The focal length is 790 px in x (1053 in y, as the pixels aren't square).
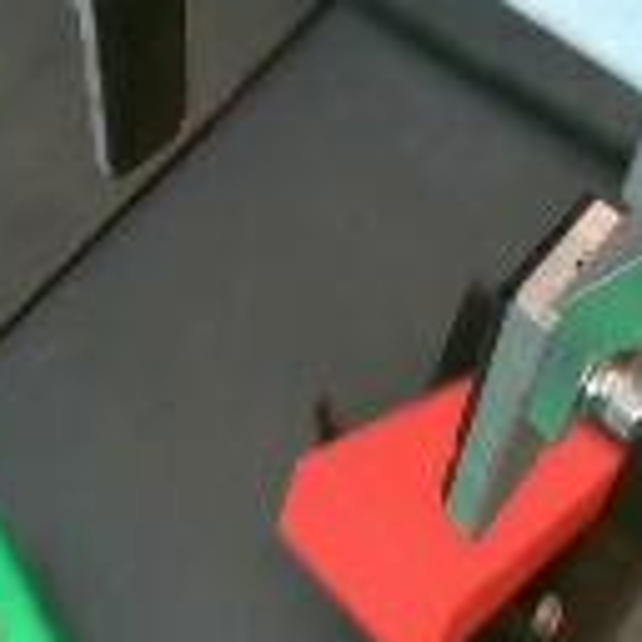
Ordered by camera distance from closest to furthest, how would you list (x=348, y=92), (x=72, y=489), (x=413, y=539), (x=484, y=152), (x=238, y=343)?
(x=413, y=539) → (x=72, y=489) → (x=238, y=343) → (x=484, y=152) → (x=348, y=92)

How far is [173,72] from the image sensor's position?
16.9 cm

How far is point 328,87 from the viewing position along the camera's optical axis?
0.521 m

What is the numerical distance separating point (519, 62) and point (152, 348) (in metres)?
0.247

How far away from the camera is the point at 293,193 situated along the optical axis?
18.97 inches

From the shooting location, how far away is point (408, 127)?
1.626 ft

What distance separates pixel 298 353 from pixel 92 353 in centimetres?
11.9

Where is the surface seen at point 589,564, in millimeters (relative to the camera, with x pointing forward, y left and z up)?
(346, -116, -80)

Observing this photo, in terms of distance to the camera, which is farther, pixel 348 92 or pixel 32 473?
pixel 348 92

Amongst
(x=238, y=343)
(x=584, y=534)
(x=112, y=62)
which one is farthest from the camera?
(x=238, y=343)

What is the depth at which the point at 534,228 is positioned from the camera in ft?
1.468

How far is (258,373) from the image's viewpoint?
42.3cm

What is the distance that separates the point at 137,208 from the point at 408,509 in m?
0.290

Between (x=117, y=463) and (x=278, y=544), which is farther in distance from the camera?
(x=117, y=463)

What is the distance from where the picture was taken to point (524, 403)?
118 mm

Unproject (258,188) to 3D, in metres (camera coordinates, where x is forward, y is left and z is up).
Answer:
(0.488, 0.039, 0.060)

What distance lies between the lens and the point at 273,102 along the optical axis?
522 mm

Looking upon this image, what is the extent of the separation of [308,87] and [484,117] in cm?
11.2

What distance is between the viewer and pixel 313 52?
539mm

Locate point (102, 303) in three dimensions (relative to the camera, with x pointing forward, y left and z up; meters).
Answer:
(0.459, 0.129, 0.008)

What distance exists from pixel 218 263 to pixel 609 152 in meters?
0.225

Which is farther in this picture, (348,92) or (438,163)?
(348,92)

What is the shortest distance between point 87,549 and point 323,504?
178 mm
